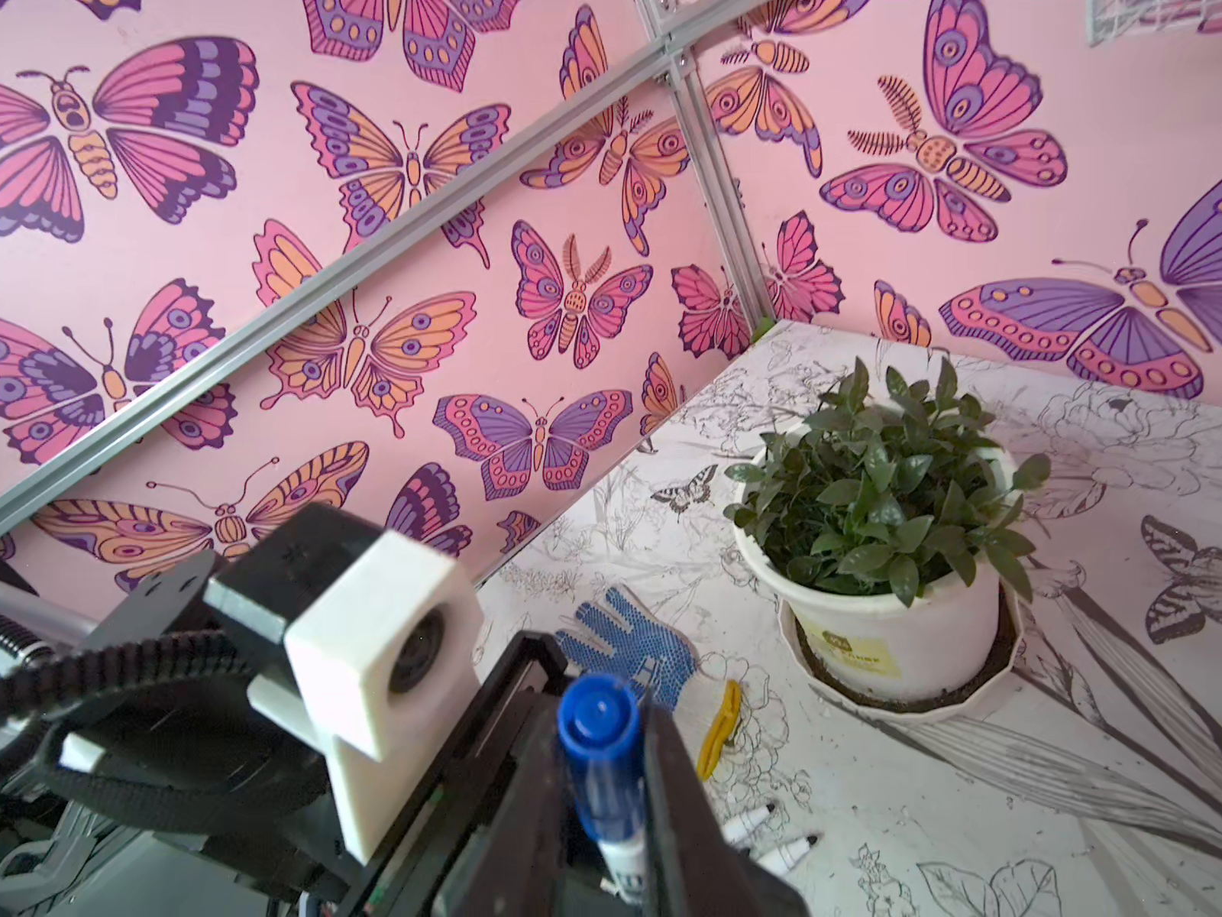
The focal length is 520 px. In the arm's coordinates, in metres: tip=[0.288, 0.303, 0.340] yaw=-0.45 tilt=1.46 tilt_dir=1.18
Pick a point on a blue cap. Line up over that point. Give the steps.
Blue cap: pixel (596, 708)
Going straight down, the gripper lands: below the image
Error right in the image: about 0.007 m
Error up in the image: about -0.003 m
Image right, in the arm's axes = (cos(yaw), sin(yaw)) = (cos(-0.45), sin(-0.45)) = (0.900, -0.435)
Image up, in the arm's axes = (-sin(yaw), cos(yaw)) = (0.435, 0.900)
Move = error right * image right + error up * image up = 0.007 * (0.900, -0.435) + (-0.003) * (0.435, 0.900) = (0.005, -0.006) m
Target = tip + move = (0.288, 0.303) + (0.005, -0.006) = (0.293, 0.297) m
Distance to move = sqrt(0.005^2 + (-0.006)^2) = 0.008 m
Lined up already (within 0.02 m)? 0.008 < 0.02, so yes
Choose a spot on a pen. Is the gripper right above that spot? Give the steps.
Pen: pixel (790, 857)
Going straight down, the gripper lands: below the image
Error right in the image: about -0.026 m
Error up in the image: about 0.085 m
Image right, in the arm's axes = (cos(yaw), sin(yaw)) = (cos(-0.45), sin(-0.45)) = (0.900, -0.435)
Image up, in the arm's axes = (-sin(yaw), cos(yaw)) = (0.435, 0.900)
Move = error right * image right + error up * image up = -0.026 * (0.900, -0.435) + 0.085 * (0.435, 0.900) = (0.014, 0.088) m
Target = tip + move = (0.288, 0.303) + (0.014, 0.088) = (0.302, 0.391) m
Distance to move = sqrt(0.014^2 + 0.088^2) = 0.089 m
Lined up (within 0.02 m)? 0.089 >= 0.02, so no
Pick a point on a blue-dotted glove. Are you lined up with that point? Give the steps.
Blue-dotted glove: pixel (648, 654)
Going straight down, the gripper lands: below the image
Error right in the image: about -0.109 m
Error up in the image: about 0.252 m
Image right, in the arm's axes = (cos(yaw), sin(yaw)) = (cos(-0.45), sin(-0.45)) = (0.900, -0.435)
Image up, in the arm's axes = (-sin(yaw), cos(yaw)) = (0.435, 0.900)
Move = error right * image right + error up * image up = -0.109 * (0.900, -0.435) + 0.252 * (0.435, 0.900) = (0.012, 0.274) m
Target = tip + move = (0.288, 0.303) + (0.012, 0.274) = (0.300, 0.577) m
Distance to move = sqrt(0.012^2 + 0.274^2) = 0.274 m
Lined up (within 0.02 m)? 0.274 >= 0.02, so no
